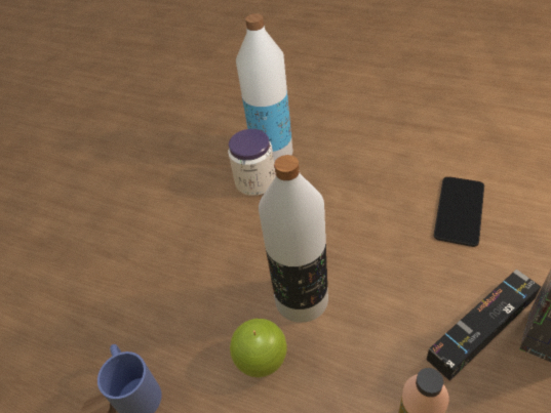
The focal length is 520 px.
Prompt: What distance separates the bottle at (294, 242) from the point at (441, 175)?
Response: 46.5 cm

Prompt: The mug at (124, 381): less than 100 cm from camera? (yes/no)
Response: Yes

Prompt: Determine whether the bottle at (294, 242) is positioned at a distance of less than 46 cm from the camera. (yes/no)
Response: No

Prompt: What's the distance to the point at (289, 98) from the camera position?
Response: 123.5 cm

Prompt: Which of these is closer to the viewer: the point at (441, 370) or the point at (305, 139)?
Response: The point at (441, 370)

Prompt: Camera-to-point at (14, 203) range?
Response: 108.6 cm

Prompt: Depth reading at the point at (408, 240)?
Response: 92.5 cm

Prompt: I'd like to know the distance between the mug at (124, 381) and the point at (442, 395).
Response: 45.5 cm

